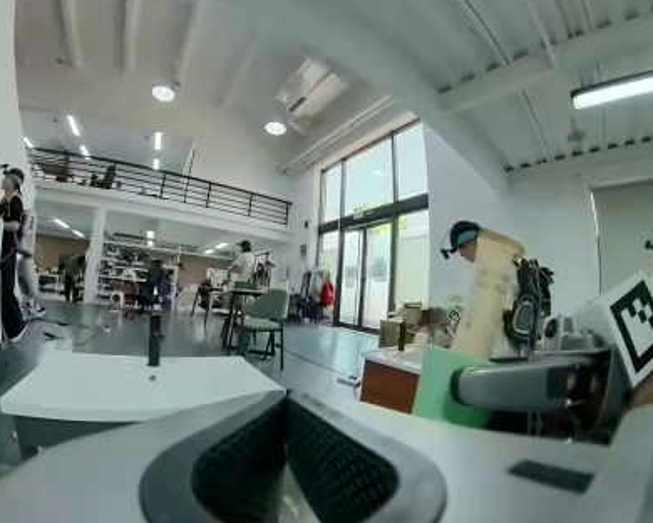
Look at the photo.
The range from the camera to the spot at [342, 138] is 611 cm.
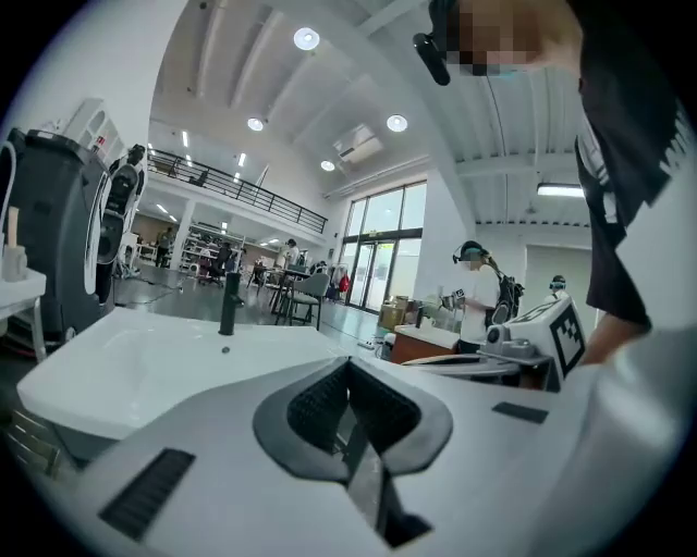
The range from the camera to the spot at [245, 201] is 483 cm.
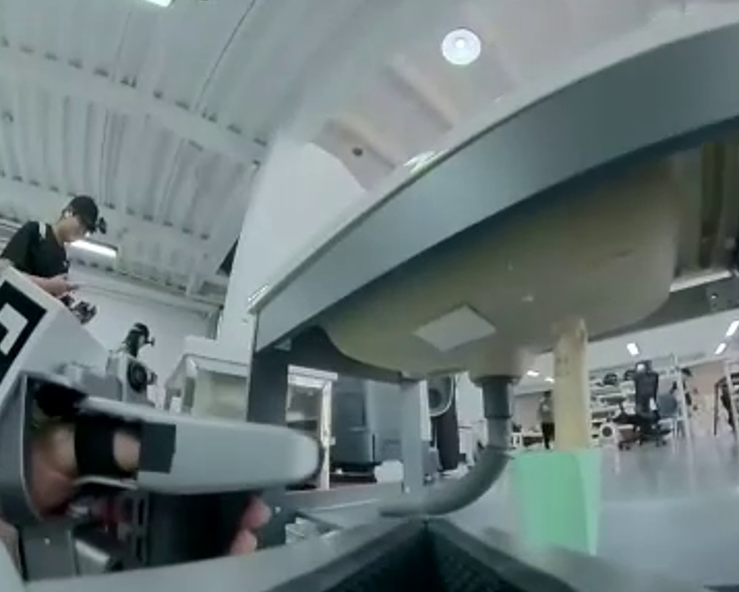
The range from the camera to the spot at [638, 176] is 18 cm.
